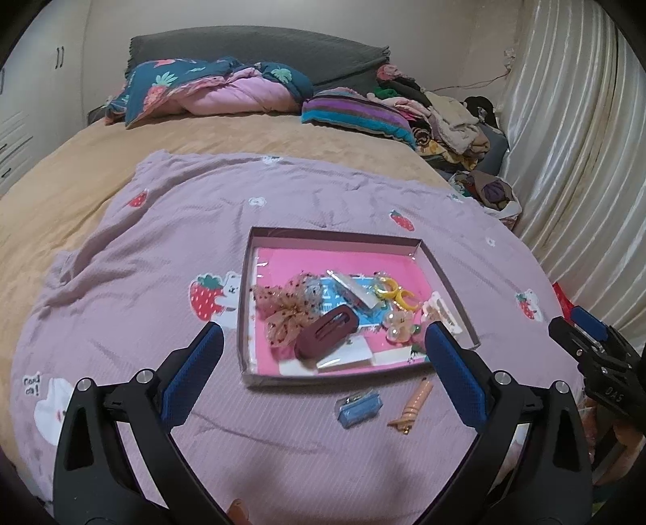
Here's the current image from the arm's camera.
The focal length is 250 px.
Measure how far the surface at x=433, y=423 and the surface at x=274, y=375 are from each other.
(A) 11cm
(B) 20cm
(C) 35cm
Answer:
(B)
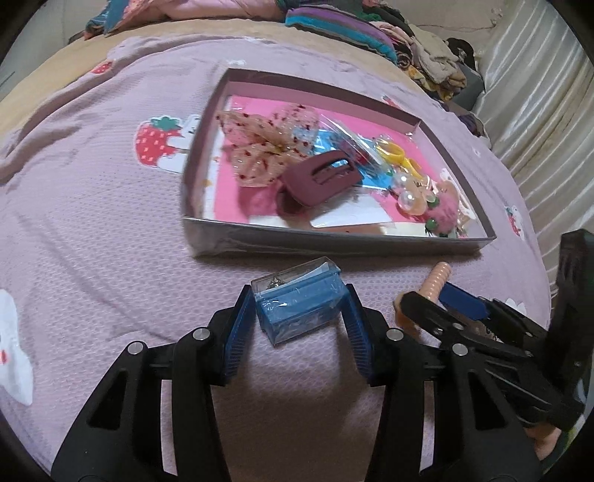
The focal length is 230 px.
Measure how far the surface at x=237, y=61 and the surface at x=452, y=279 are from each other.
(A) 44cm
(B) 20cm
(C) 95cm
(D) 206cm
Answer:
(A)
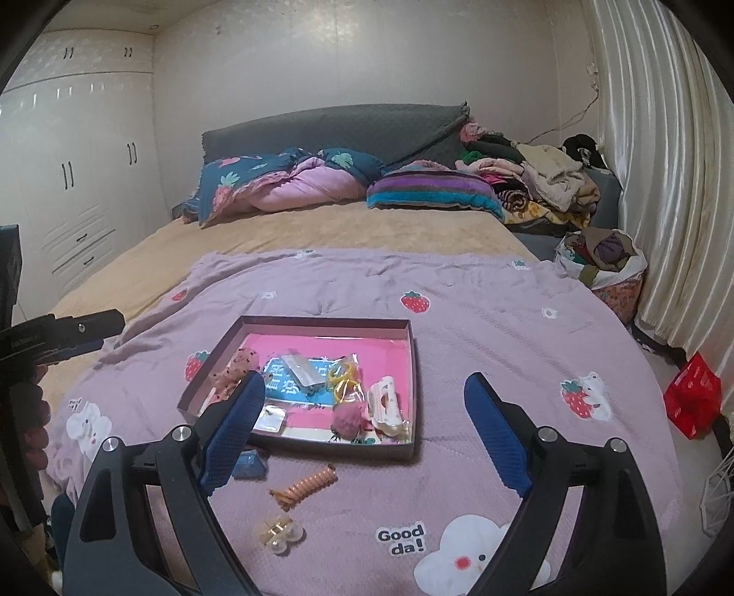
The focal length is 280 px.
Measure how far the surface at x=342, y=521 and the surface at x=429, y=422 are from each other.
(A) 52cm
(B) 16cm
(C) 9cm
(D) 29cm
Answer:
(B)
